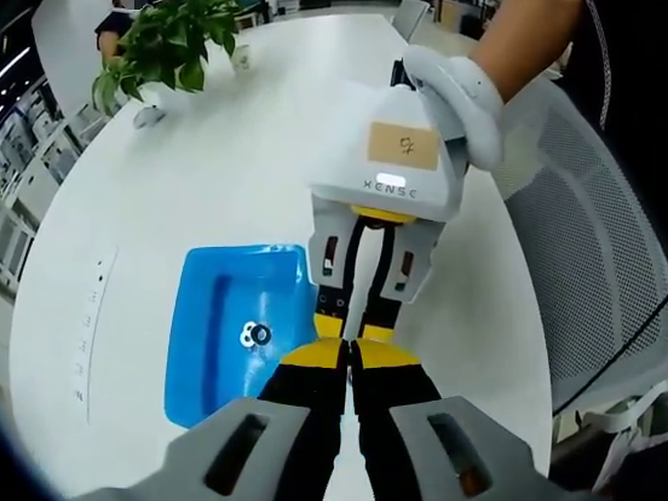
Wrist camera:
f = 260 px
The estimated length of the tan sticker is 0.025 m.
